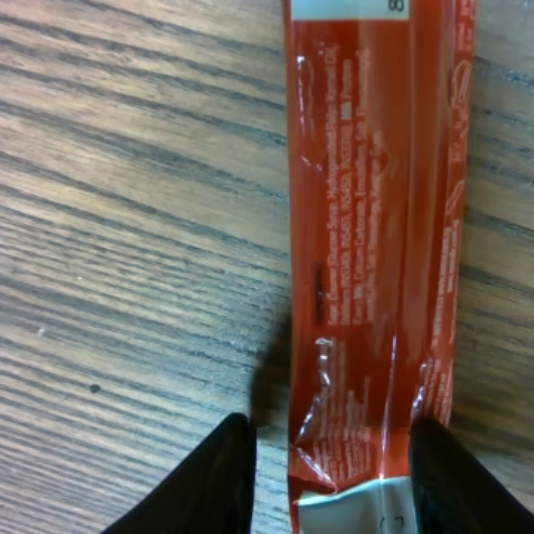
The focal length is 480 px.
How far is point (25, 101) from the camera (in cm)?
8.7
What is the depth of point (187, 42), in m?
0.080
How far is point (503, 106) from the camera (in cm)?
7.6
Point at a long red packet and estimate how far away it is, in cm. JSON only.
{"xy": [378, 52], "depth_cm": 7.1}
